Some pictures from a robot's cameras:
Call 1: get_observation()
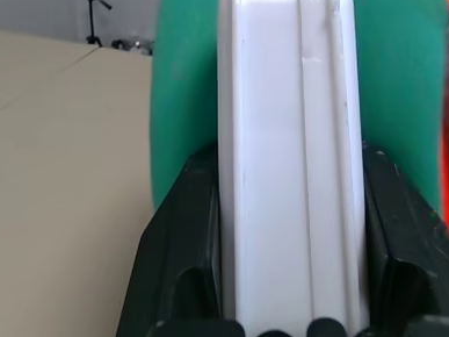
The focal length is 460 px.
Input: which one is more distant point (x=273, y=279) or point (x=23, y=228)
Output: Point (x=23, y=228).
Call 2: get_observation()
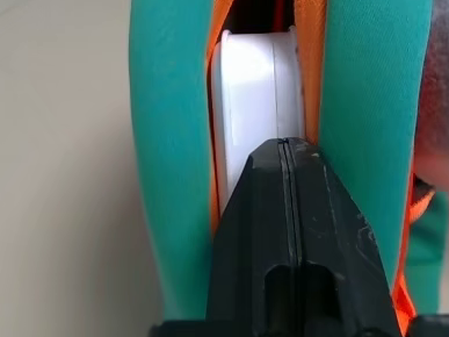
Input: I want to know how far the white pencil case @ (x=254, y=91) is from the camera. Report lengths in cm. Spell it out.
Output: Twelve centimetres.
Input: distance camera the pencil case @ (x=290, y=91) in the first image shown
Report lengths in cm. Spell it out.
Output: Nine centimetres.
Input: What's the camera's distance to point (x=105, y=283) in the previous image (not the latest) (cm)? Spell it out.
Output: Thirty-two centimetres.
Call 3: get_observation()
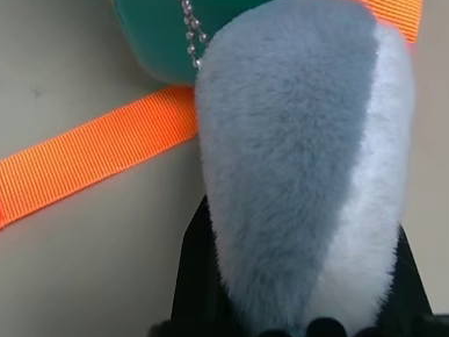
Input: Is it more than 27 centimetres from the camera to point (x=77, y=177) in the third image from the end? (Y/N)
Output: Y.
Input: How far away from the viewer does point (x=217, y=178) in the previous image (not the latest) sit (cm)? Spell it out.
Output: Thirteen centimetres.
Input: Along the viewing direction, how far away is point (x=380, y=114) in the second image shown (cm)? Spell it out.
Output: Eleven centimetres.
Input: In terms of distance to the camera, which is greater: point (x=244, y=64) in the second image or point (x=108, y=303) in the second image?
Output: Point (x=108, y=303) in the second image.
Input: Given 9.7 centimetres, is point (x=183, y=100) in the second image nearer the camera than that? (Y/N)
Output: N.
